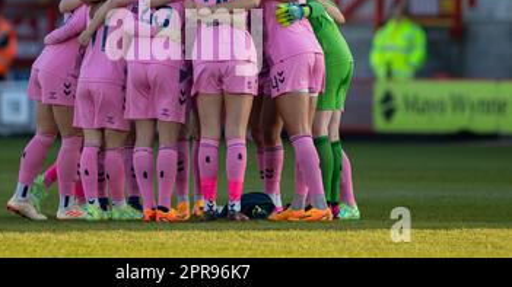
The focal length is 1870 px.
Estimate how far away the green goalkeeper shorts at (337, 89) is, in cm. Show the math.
Endpoints: (348, 62), (336, 111)
Real span ≈ 37.4 cm
Span in pixels = sqrt((348 - 336)^2 + (111 - 62)^2) = 50 px
Distance = focal length * real span / span in pixels = 1870 * 37.4 / 50 = 1398.8 cm
